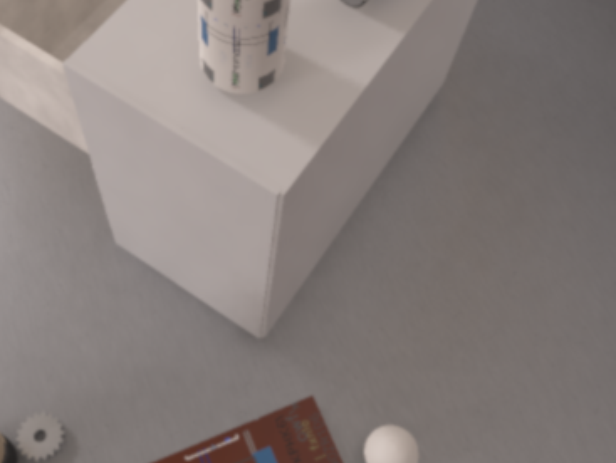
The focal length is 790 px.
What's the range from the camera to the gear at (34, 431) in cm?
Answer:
76.4 cm
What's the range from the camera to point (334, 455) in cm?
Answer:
78.4 cm
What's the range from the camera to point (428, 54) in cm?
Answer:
77.3 cm
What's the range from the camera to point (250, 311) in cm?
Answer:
78.2 cm
